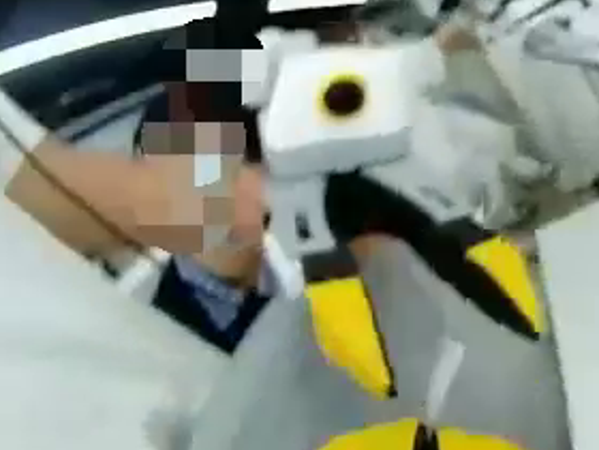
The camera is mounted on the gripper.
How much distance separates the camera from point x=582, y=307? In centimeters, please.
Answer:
28.5 centimeters from the camera.
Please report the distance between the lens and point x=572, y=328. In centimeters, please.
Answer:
The camera is 27.8 centimeters from point x=572, y=328.
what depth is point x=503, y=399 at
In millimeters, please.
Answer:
Depth: 274 millimeters.
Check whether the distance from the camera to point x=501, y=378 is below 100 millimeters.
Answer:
no
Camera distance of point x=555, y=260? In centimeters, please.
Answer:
It's about 33.7 centimeters away.
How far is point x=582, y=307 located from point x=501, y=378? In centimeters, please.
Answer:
The distance is about 8.3 centimeters.
